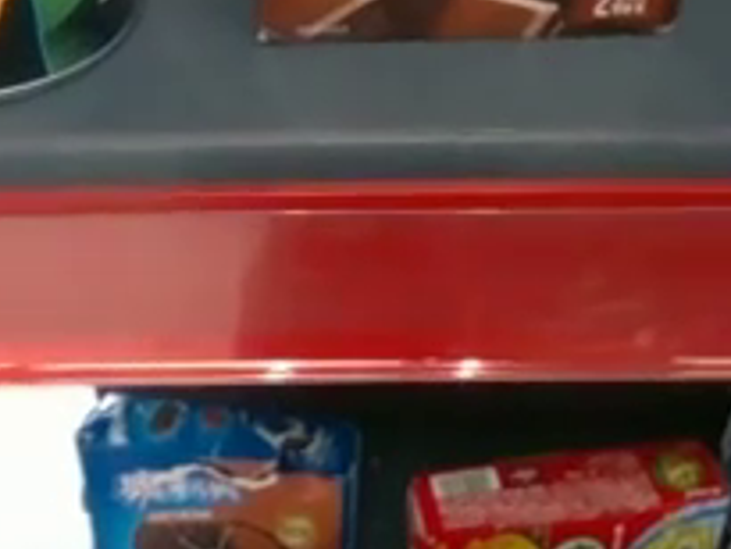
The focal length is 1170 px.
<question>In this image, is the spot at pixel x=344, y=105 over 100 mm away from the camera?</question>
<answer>Yes</answer>
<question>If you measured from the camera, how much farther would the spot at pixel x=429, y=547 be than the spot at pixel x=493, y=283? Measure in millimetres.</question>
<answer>313</answer>
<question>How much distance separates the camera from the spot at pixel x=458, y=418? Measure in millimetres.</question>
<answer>617</answer>
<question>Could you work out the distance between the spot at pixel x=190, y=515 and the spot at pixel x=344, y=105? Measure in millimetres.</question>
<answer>371</answer>
